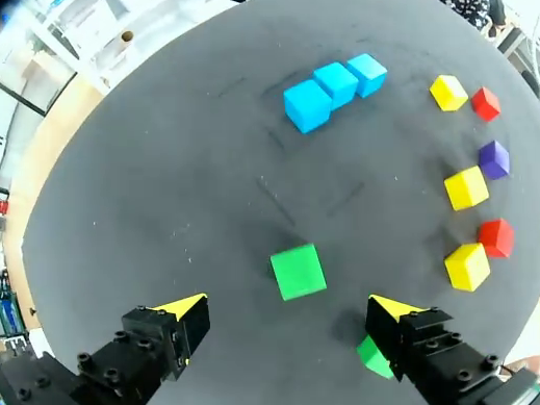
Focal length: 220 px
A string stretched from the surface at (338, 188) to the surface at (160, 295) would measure 0.185 meters.
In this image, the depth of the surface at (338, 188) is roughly 0.174 meters.
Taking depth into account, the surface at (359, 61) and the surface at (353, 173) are 0.113 meters apart.
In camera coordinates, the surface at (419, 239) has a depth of 0.156 meters.
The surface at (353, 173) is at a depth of 0.175 meters.
